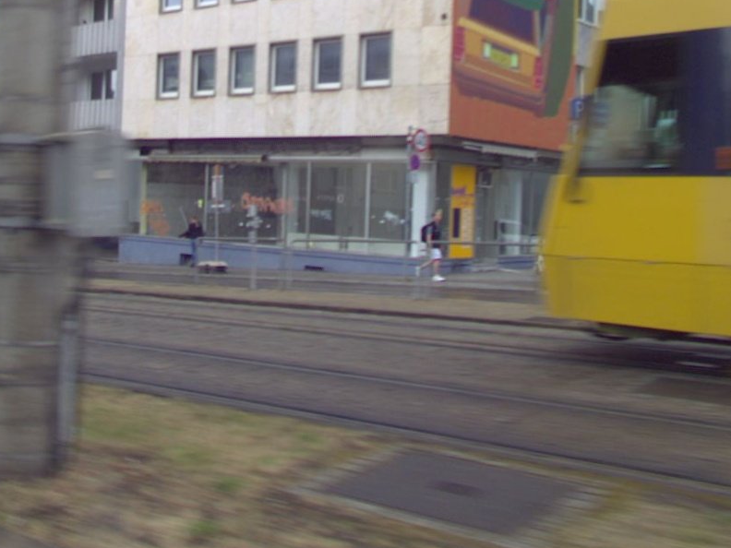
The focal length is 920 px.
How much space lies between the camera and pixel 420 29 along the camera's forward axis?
23917 mm

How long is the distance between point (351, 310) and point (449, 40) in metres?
12.4

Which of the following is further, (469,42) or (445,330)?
(469,42)

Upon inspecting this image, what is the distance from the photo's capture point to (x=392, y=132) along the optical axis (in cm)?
2444

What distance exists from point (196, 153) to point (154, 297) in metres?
15.3

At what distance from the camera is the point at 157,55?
28960mm

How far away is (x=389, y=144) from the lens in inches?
1005

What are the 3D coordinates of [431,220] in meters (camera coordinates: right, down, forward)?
(1.54, -1.29, 23.34)

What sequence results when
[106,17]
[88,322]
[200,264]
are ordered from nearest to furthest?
[88,322], [200,264], [106,17]

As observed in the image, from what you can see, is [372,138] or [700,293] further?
[372,138]

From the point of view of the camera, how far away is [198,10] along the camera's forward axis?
27826mm

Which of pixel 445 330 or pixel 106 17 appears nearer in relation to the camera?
pixel 445 330

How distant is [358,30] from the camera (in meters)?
24.8

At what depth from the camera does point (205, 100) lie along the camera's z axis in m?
27.8

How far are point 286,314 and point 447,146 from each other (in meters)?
13.1

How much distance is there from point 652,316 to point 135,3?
24.9 metres

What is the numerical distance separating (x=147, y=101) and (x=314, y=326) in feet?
63.7

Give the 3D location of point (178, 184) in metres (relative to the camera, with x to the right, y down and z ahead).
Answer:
(-6.72, -3.07, 32.30)

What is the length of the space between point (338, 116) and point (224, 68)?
4.51 meters

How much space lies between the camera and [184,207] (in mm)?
32648

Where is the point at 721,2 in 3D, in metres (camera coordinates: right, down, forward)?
(2.90, -2.20, 8.05)

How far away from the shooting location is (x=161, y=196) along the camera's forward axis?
3166cm

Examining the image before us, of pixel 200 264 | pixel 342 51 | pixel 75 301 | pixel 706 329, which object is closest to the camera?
pixel 706 329
